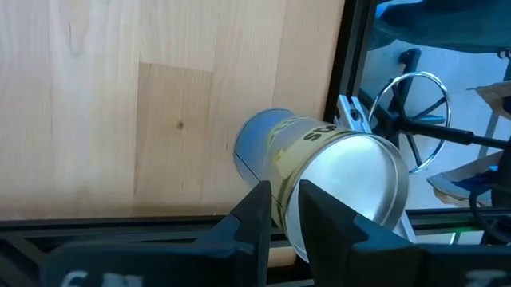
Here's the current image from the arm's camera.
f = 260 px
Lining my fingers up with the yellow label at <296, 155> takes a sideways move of 0.8 centimeters right.
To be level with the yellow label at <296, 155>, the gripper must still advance 1.6 centimeters.
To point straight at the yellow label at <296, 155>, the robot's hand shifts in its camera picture up.
